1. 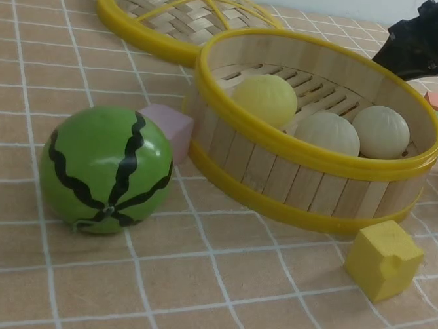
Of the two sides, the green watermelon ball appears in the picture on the left.
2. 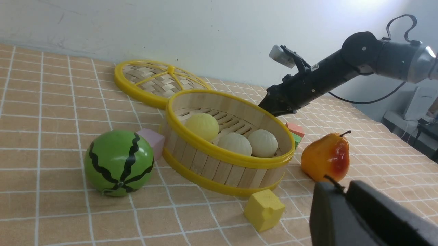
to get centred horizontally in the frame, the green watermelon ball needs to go right.
